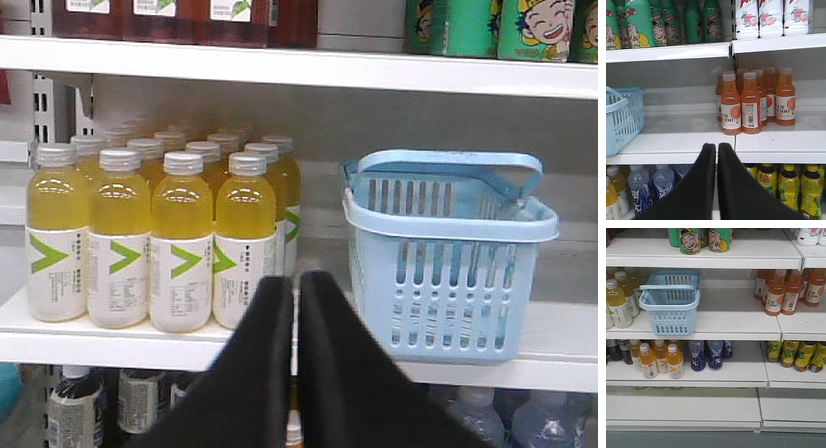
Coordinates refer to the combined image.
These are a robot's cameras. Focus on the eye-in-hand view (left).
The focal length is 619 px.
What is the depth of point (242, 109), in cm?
94.0
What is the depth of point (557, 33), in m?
0.582
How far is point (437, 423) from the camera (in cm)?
7.0
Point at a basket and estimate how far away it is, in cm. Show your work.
Pixel: (446, 294)
Edges: (445, 361), (452, 151)
Apparent span = √((452 − 445)² + (361 − 151)²) = 210 px
Physical span ≈ 20.4 cm
Depth = focal length × physical span ÷ apparent span = 619 × 20.4 ÷ 210 = 60.1 cm
